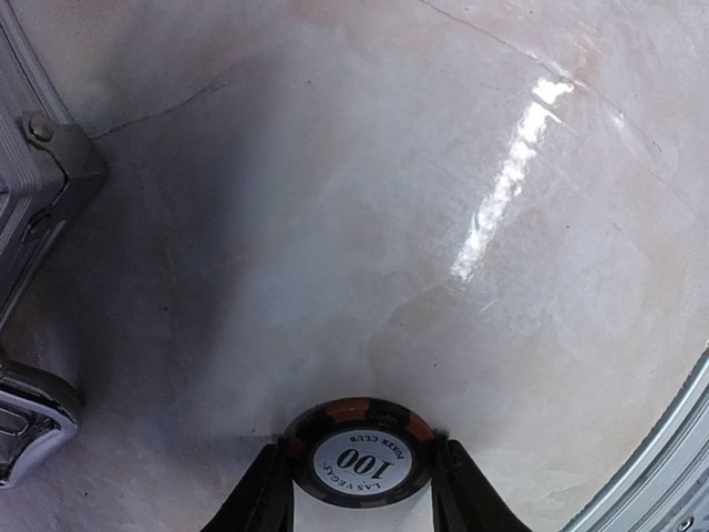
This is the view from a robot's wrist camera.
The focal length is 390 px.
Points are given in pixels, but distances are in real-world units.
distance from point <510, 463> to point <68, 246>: 13 centimetres.
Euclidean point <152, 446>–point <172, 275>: 6 centimetres.
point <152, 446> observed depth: 10 centimetres.
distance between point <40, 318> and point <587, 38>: 16 centimetres.
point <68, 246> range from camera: 8 centimetres.
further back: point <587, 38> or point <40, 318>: Point <40, 318>.
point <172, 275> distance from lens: 8 centimetres.
